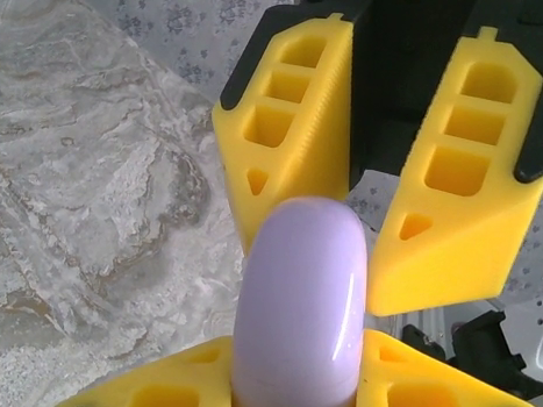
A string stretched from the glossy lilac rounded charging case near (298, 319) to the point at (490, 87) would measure 2.8 inches.
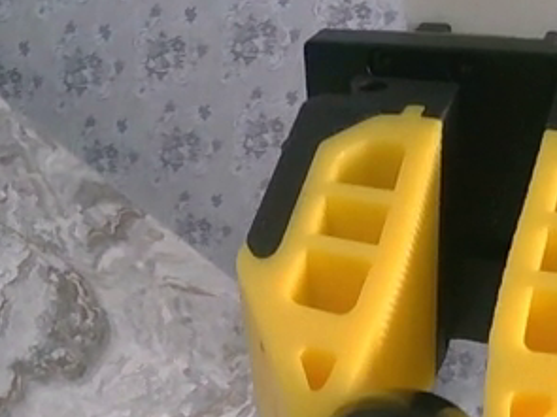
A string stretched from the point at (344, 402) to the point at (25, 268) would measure 18.8 inches.
